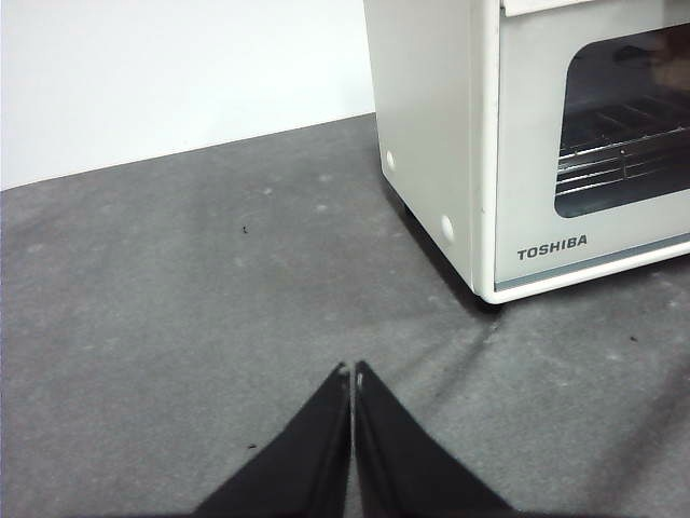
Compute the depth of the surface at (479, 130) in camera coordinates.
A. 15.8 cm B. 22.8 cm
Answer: B. 22.8 cm
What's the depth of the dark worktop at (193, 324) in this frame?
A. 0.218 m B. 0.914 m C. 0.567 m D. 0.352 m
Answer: D. 0.352 m
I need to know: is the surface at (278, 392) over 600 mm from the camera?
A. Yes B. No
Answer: B. No
